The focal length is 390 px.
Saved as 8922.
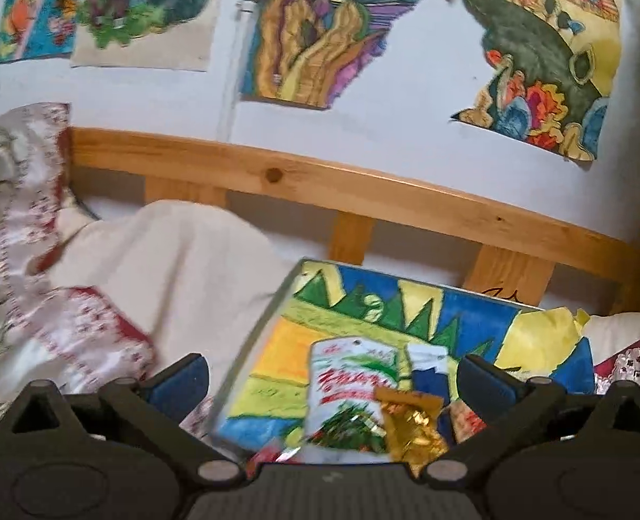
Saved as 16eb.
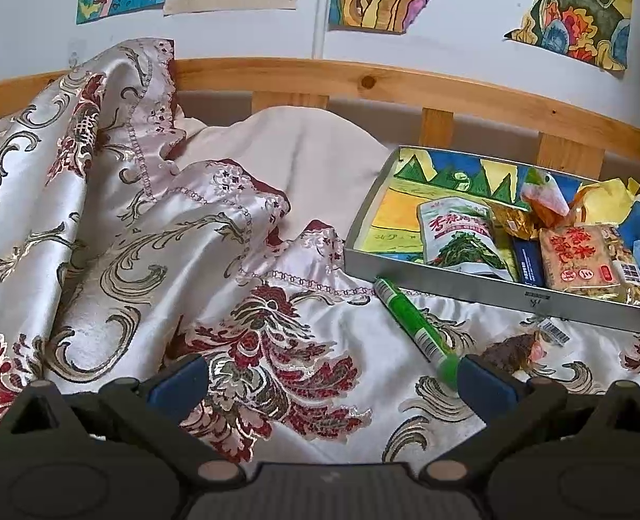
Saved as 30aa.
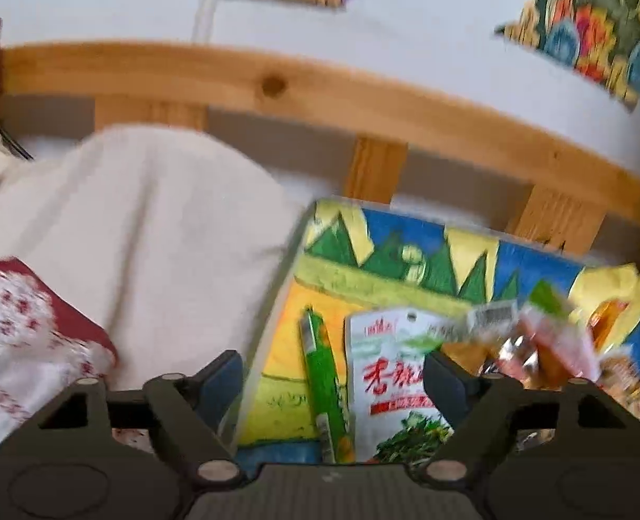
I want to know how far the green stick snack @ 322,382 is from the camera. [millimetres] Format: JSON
{"result_mm": 239}
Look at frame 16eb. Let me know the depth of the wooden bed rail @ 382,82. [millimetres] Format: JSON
{"result_mm": 516}
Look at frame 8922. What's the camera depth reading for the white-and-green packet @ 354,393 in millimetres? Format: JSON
{"result_mm": 327}
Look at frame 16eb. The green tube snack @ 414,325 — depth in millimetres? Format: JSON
{"result_mm": 296}
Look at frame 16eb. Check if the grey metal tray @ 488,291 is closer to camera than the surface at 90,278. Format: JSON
{"result": false}
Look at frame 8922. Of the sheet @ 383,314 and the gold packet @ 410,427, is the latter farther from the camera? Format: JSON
{"result": false}
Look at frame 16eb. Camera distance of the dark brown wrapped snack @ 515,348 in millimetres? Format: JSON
{"result_mm": 268}
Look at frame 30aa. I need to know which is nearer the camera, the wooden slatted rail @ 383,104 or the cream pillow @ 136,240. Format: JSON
{"result": "cream pillow"}
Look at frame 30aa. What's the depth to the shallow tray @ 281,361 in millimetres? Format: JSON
{"result_mm": 252}
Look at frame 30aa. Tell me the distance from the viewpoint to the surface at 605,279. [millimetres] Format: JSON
{"result_mm": 313}
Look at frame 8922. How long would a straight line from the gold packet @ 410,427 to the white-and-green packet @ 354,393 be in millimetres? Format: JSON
{"result_mm": 57}
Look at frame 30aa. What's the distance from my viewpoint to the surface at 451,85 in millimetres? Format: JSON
{"result_mm": 369}
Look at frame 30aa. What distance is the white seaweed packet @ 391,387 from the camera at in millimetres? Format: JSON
{"result_mm": 230}
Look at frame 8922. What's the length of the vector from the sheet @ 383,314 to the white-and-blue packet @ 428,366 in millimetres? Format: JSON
{"result_mm": 88}
